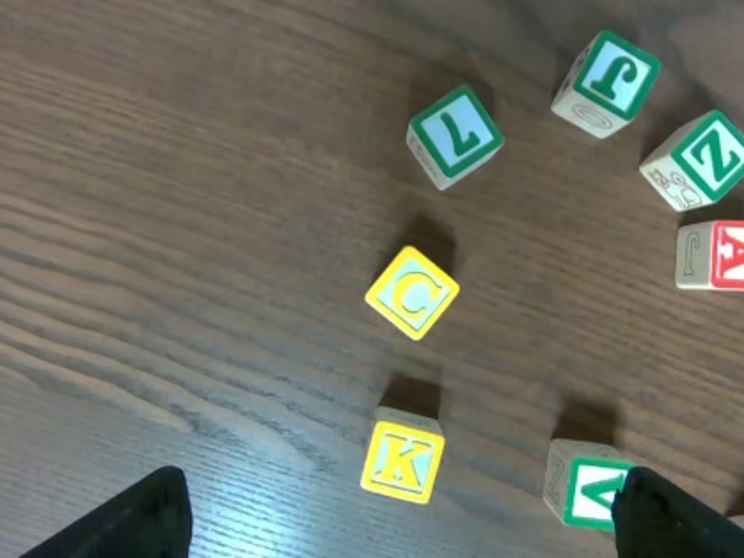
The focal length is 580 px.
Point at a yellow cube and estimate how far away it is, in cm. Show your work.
Location: (412, 294)
Endpoints: (390, 321), (435, 264)
Size in pixels = √((435 - 390)² + (321 - 264)²) = 73 px
Actual size ≈ 3.1 cm
Distance from the camera = focal length × actual size / size in pixels = 580 × 3.1 / 73 = 24.6 cm
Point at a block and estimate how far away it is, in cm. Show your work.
Location: (613, 73)
Endpoints: (572, 67), (642, 105)
Size in pixels = √((642 - 572)² + (105 - 67)²) = 80 px
Actual size ≈ 3.4 cm
Distance from the camera = focal length × actual size / size in pixels = 580 × 3.4 / 80 = 24.6 cm
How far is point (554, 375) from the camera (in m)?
0.277
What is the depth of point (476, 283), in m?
0.275
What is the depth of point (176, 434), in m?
0.269
